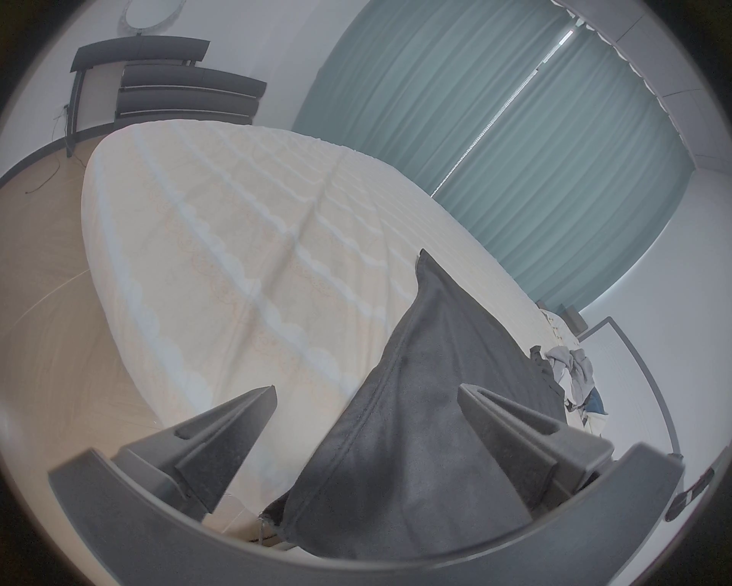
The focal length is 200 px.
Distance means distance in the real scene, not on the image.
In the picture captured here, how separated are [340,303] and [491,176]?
164.9cm

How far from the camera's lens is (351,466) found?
96 mm

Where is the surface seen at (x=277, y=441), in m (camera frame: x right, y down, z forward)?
(-0.050, 0.086, 0.091)

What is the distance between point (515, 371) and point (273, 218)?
0.441m

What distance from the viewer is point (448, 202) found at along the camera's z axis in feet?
4.681

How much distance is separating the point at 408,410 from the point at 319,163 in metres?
0.486

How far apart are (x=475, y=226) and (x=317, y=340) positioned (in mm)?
1661

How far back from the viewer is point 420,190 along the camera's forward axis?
3.762ft

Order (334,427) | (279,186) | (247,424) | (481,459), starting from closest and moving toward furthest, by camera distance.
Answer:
1. (247,424)
2. (334,427)
3. (481,459)
4. (279,186)

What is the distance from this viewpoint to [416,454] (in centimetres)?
11.8

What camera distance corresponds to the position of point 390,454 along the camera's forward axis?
0.363ft

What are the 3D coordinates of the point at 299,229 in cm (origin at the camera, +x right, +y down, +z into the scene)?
(-7.3, -7.1, 20.8)

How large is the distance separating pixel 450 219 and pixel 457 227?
79 mm

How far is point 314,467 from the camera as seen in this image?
3.48 inches

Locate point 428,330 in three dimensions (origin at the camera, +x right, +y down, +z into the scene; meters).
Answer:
(0.070, 0.042, 0.212)

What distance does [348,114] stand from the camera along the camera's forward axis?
54.79 inches

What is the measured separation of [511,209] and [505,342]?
1.425m

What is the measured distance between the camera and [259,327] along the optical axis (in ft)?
0.414

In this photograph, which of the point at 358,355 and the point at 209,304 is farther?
the point at 358,355

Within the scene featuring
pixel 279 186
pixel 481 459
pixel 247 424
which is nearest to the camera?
pixel 247 424

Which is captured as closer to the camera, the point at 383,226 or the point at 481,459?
the point at 481,459

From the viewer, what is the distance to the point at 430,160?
4.361ft

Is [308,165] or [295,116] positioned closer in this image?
[308,165]
